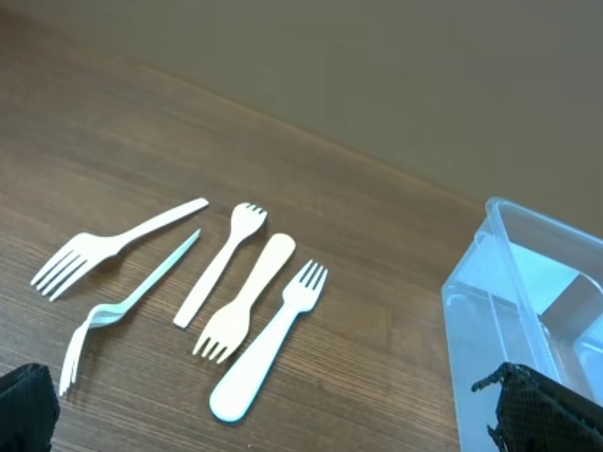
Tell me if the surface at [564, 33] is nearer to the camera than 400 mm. No.
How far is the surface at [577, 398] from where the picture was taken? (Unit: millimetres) 79 mm.
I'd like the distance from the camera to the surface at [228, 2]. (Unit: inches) 22.1 in.
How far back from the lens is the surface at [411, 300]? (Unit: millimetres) 417 mm.
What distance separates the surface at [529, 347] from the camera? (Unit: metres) 0.263 m.
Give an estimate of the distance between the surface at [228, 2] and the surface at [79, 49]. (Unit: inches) 8.0 in.
